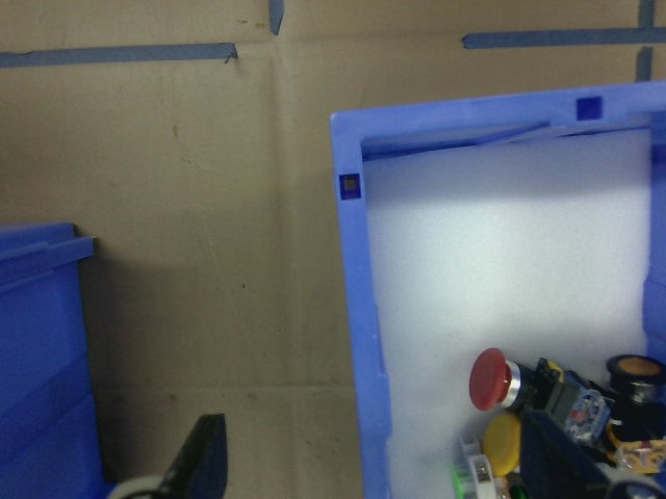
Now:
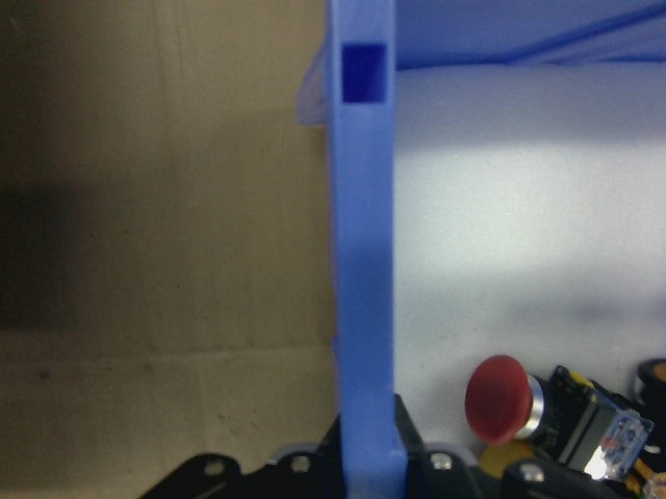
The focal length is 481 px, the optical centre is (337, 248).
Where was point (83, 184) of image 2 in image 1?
[214, 250]
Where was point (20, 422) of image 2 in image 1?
[151, 435]
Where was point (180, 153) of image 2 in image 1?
[287, 227]
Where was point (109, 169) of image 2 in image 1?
[234, 239]
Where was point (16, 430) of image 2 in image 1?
[147, 442]
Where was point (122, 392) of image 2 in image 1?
[231, 415]
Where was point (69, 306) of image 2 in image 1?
[196, 343]
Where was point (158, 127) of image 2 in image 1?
[272, 207]
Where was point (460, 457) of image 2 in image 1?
on the gripper
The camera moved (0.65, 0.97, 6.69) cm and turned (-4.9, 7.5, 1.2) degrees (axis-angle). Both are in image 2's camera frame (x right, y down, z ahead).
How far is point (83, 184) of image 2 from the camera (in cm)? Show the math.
In image 1: (214, 250)
Lens distortion: small
Without the rotation = (214, 250) rotated by (4.9, -7.5, -1.2) degrees = (143, 211)
Shift in x = 143 - 83 = 60 px
Pixels from centre = 143 - 337 = -194 px
Depth = (focal length * move right - pixels from centre * move ahead) / shift = (481 * 0.65 - (-194) * 6.69) / 60 = (312.65 - (-1297.86)) / 60 = 1610.51 / 60 = 26.8 cm
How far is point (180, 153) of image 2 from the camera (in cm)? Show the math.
In image 1: (287, 227)
Lens distortion: small
Without the rotation = (287, 227) rotated by (4.9, -7.5, -1.2) degrees = (221, 186)
Shift in x = 221 - 180 = 41 px
Pixels from centre = 221 - 337 = -116 px
Depth = (focal length * move right - pixels from centre * move ahead) / shift = (481 * 0.65 - (-116) * 6.69) / 41 = (312.65 - (-776.04)) / 41 = 1088.69 / 41 = 26.6 cm
